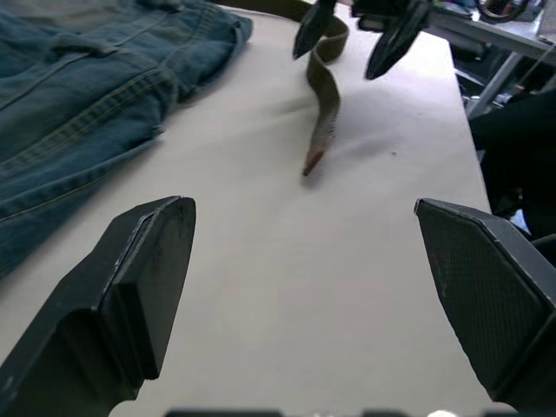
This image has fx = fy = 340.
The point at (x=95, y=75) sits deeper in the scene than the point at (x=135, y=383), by 7.4 inches.
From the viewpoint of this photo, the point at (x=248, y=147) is 11.0 inches away.
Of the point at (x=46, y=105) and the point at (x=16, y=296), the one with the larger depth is the point at (x=46, y=105).
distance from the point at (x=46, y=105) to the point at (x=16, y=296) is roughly 5.7 inches
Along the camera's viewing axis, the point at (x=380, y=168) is 11.8 inches out.
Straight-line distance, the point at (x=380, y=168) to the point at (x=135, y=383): 10.7 inches.
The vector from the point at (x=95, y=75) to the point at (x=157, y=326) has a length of 9.9 inches.
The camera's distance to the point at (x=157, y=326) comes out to 2.7 inches.
